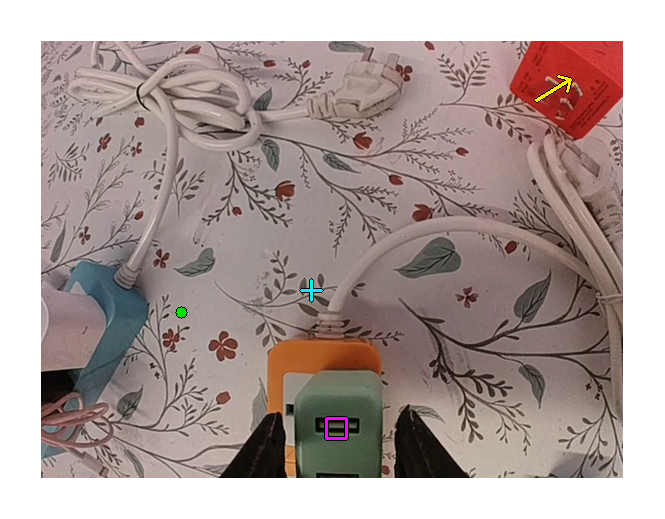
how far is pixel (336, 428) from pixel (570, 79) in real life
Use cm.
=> The segment joining pixel (570, 79) and pixel (336, 428) has a length of 20.6 cm.
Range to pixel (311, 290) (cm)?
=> The depth at pixel (311, 290) is 16.9 cm.
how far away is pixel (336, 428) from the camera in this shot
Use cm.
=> Pixel (336, 428) lies at roughly 8.4 cm from the camera.
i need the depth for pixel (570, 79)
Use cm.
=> The range from the camera to pixel (570, 79) is 13.1 cm.
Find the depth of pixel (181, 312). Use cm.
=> Pixel (181, 312) sits 17.6 cm from the camera.
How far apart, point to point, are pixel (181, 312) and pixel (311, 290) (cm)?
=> The straight-line distance between pixel (181, 312) and pixel (311, 290) is 7.9 cm.
